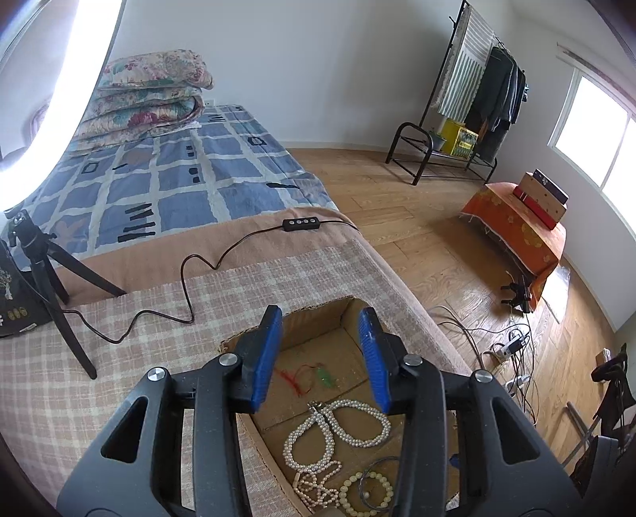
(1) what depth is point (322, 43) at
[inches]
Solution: 42.6 in
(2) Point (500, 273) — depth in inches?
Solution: 43.6 in
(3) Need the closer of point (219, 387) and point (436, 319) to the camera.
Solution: point (219, 387)
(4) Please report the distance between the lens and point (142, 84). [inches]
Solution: 19.7 in
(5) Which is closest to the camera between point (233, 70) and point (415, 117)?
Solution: point (233, 70)
